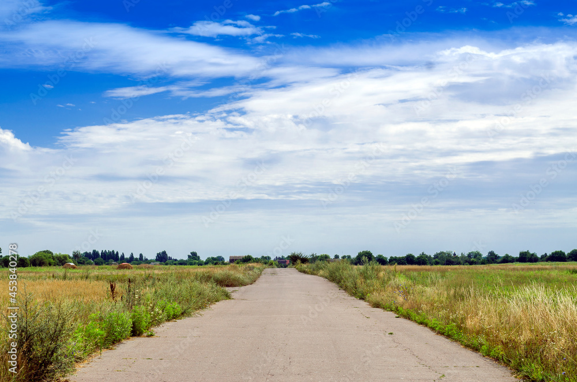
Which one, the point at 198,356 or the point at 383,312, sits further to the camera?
the point at 383,312

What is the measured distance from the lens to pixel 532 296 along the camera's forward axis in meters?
10.6

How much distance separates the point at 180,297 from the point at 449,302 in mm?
9475

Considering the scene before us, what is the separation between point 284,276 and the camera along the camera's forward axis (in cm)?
5109

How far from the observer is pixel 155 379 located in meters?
7.01

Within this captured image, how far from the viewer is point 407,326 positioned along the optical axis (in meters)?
13.3

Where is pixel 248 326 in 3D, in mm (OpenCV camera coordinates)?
(-1131, 3831, 12867)

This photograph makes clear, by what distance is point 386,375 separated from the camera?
7.26 meters

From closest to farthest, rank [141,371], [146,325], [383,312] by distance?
1. [141,371]
2. [146,325]
3. [383,312]

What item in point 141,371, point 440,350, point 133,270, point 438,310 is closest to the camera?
point 141,371

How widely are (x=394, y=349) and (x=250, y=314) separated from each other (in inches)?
300

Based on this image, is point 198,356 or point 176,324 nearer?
point 198,356

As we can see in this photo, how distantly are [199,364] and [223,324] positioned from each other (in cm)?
574

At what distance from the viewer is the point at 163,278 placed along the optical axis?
2361 centimetres

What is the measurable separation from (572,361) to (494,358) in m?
1.79

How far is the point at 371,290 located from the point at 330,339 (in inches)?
505

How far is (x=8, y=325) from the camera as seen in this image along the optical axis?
654 centimetres

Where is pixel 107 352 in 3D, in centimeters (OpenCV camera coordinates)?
(-361, 322, 912)

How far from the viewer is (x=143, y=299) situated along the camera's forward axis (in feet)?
45.4

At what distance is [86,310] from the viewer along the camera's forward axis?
424 inches

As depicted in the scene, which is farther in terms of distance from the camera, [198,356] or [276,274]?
[276,274]

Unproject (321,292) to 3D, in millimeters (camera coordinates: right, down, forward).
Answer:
(1953, 6102, 27344)

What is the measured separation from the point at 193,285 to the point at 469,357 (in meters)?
13.7
